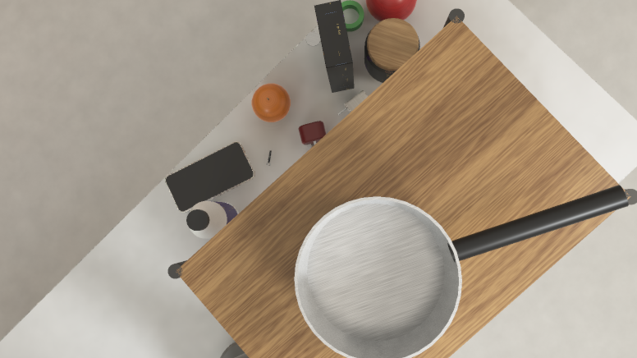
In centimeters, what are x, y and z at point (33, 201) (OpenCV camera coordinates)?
(-79.9, 6.3, 173.9)

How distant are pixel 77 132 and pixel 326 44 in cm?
110.9

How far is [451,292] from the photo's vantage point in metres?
0.672

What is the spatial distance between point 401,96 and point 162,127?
1.115m

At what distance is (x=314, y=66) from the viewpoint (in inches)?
41.36

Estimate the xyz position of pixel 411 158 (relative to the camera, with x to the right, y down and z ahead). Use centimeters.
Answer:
(10.9, -2.5, 74.0)

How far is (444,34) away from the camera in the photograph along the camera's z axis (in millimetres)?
746

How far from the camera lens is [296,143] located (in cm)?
104.6

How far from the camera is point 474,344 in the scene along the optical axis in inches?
64.49

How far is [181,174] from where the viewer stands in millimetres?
1047

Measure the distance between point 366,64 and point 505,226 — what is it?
45.6 cm

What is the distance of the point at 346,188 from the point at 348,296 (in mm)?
127

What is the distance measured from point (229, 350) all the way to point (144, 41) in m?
1.050

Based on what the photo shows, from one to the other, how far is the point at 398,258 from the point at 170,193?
477mm

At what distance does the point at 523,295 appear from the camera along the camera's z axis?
5.369ft

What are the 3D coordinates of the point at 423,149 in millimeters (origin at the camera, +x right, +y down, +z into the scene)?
(123, -34, 740)

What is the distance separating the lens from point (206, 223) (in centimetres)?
87.4

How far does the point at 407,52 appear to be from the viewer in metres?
0.942
